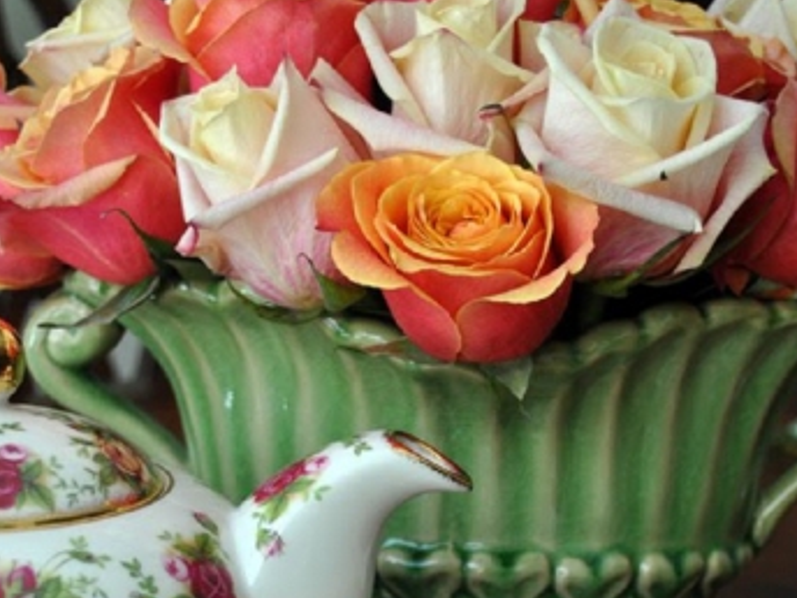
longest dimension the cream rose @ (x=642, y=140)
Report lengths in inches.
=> It comes to about 2.9 inches.
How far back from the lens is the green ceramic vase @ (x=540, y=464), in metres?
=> 0.747 metres from the camera.
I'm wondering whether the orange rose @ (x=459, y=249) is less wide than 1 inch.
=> nope
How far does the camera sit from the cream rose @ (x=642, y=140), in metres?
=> It's roughly 0.698 metres from the lens.
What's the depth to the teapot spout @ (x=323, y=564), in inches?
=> Maybe 26.9 inches.
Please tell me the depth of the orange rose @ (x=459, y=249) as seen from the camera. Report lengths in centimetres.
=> That's 68.3 centimetres.
